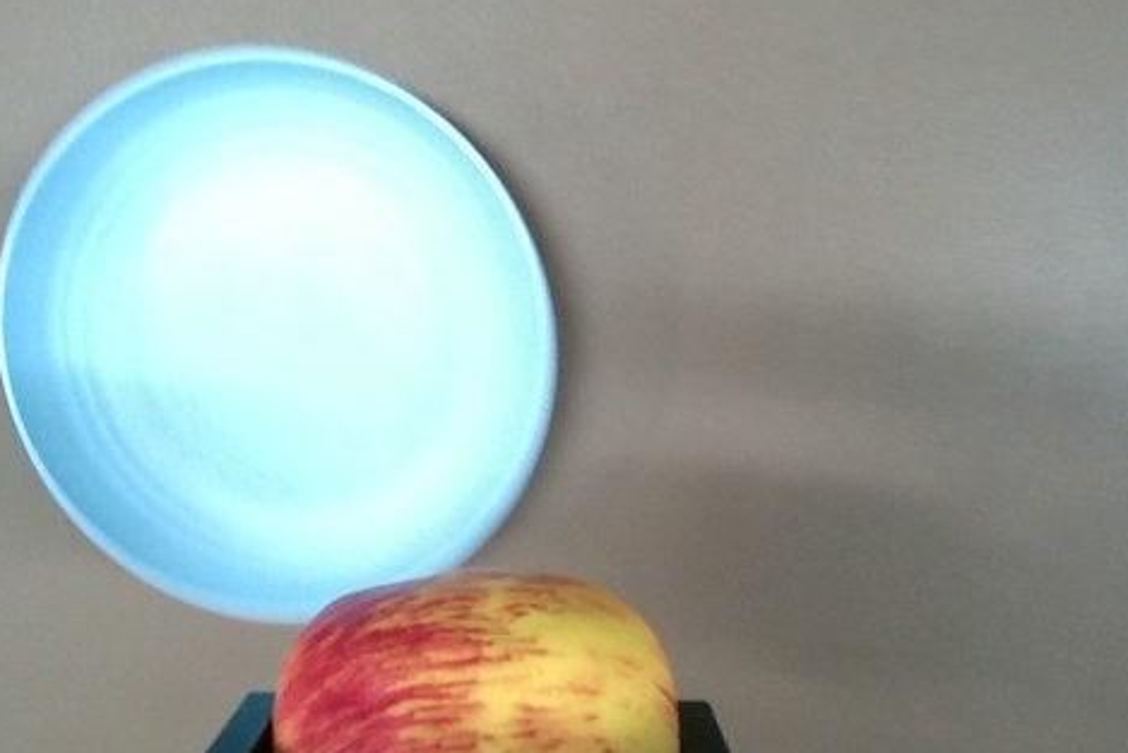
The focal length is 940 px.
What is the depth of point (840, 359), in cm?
33.8
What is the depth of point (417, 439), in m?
0.345
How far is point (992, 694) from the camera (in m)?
0.359
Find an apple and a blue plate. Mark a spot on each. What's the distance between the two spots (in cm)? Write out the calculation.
Apple: at (477, 722), depth ≈ 12.0 cm
Blue plate: at (275, 325), depth ≈ 34.1 cm
Gap across the image ≈ 11.5 cm
Depth gap = 34.1 - 12.0 = 22.1 cm
Distance = √(gap across the image² + depth gap²) = √(11.5² + 22.1²) = 24.9 cm
